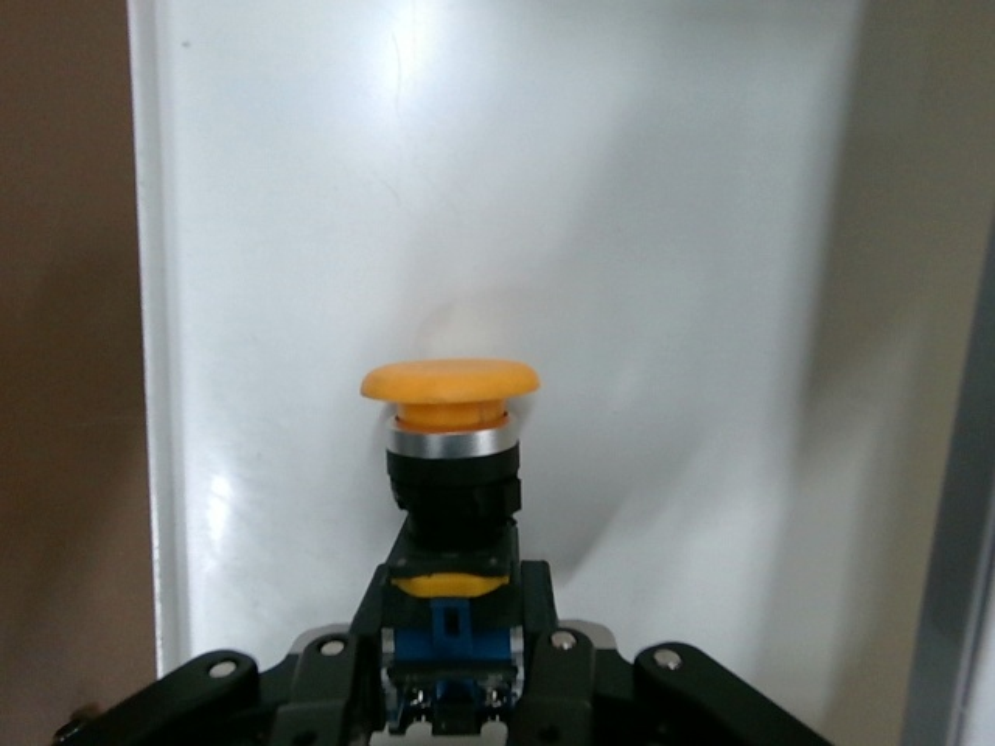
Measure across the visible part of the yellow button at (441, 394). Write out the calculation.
True span ≈ 3.7 cm
Edges: (371, 397), (529, 391)
Span in pixels = √((529 - 371)² + (397 - 391)²) = 158 px
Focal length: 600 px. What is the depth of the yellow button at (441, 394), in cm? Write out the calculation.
Distance = focal length · true span / span in pixels = 600 · 3.7 / 158 = 14.1 cm
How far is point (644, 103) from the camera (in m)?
0.191
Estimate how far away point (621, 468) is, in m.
0.216
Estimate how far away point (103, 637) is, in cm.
40.1
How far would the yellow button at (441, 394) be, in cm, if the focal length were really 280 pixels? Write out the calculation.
Distance = focal length · true span / span in pixels = 280 · 3.7 / 158 = 6.6 cm
